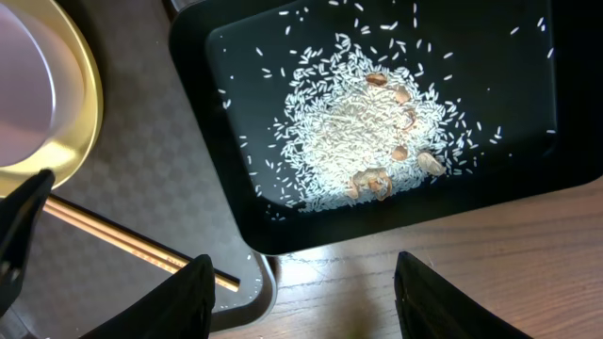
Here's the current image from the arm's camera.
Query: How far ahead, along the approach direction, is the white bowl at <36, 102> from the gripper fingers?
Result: The white bowl at <36, 102>: 17.7 cm.
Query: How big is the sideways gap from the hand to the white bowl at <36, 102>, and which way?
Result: Approximately 21.8 cm left.
